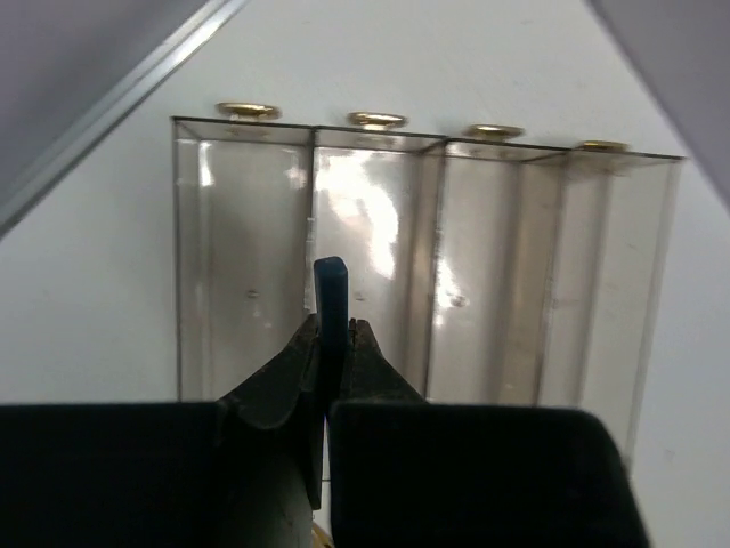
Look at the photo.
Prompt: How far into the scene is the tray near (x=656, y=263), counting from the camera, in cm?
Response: 37.2 centimetres

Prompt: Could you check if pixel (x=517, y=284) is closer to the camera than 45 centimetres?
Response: yes

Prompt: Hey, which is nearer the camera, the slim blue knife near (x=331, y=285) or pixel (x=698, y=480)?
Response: the slim blue knife near (x=331, y=285)

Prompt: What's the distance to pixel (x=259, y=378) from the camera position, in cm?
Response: 9.2 centimetres

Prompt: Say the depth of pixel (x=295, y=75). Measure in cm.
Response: 31.1 centimetres

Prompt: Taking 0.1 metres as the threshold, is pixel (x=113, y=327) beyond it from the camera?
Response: yes

